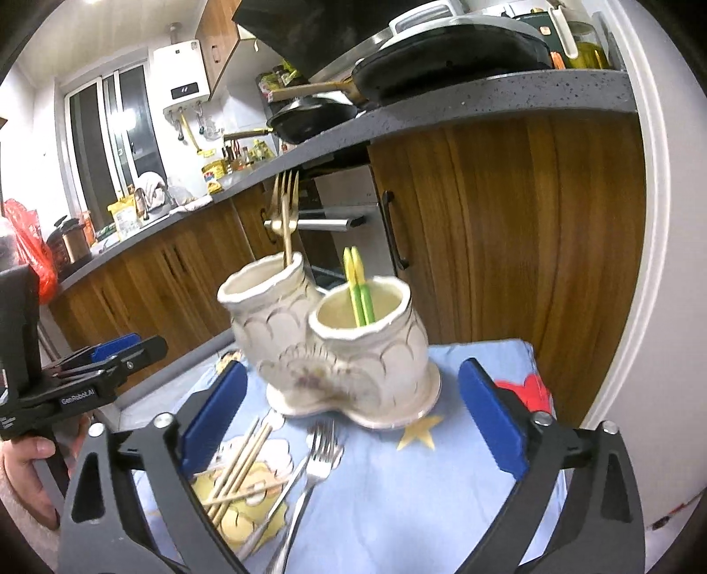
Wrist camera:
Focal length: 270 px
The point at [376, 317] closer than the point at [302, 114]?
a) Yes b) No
a) Yes
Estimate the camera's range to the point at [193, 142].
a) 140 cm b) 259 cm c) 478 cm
a) 140 cm
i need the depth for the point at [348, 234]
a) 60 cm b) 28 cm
a) 60 cm
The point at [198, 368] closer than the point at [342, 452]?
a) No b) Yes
a) No
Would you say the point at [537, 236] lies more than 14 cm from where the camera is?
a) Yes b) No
a) Yes
